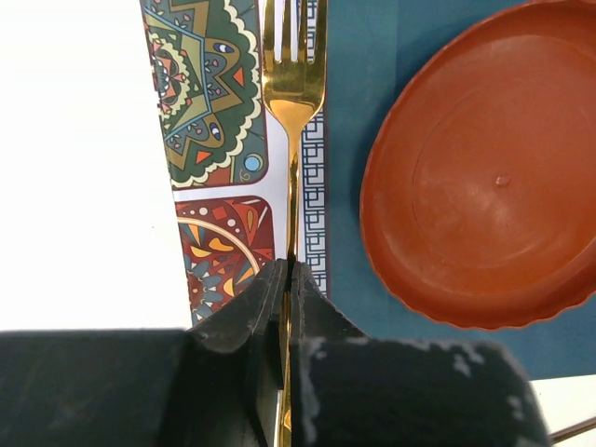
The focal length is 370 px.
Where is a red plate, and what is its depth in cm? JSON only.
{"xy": [479, 196], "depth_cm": 20.6}
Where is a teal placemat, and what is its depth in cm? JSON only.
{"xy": [382, 39], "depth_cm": 17.8}
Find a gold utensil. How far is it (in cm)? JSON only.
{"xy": [292, 83], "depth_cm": 13.3}
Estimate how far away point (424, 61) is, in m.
0.18
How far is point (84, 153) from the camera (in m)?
0.19
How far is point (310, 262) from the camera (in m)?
0.21
